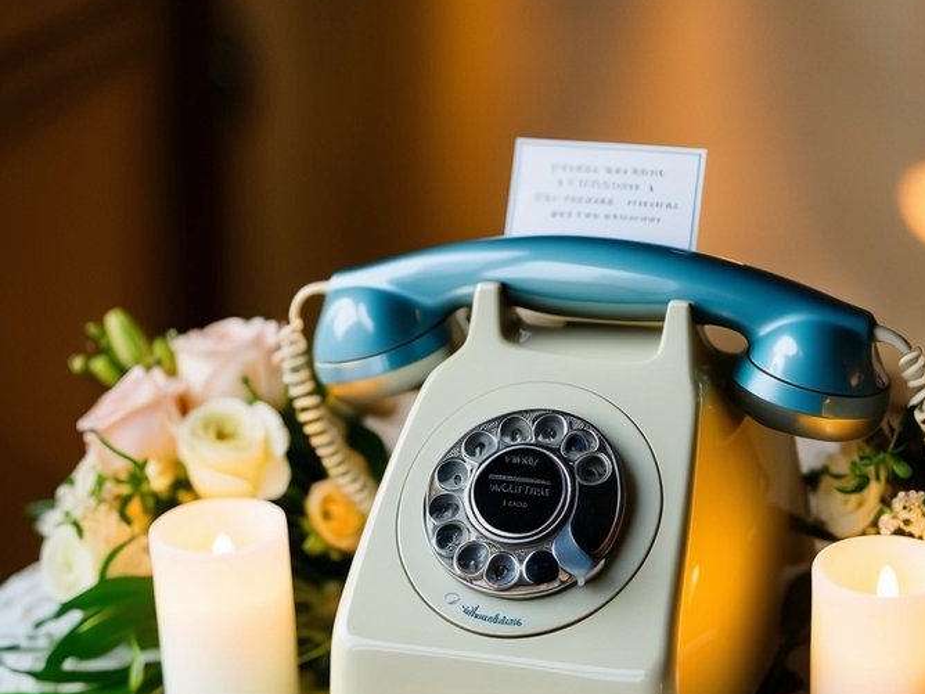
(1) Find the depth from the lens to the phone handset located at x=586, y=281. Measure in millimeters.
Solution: 903
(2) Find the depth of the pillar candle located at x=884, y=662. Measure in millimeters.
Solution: 862
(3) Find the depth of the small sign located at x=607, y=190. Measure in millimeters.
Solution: 933
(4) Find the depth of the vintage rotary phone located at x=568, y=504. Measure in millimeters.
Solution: 857
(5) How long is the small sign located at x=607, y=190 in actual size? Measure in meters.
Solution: 0.075
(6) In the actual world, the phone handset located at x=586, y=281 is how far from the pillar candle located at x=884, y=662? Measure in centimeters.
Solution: 18.3
